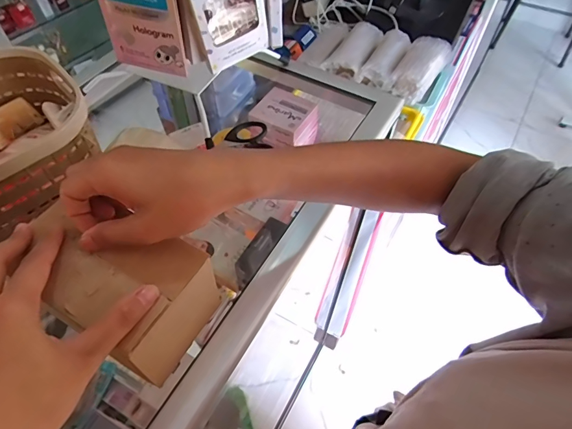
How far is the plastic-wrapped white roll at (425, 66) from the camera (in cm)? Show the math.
Edge pixels: (439, 38), (400, 97)
Actual size ≈ 13.6 cm
Apparent size = √((439 − 400)² + (97 − 38)²) = 71 px
Focal length ≈ 390 px
Depth = focal length × actual size / apparent size = 390 × 13.6 / 71 = 74.7 cm
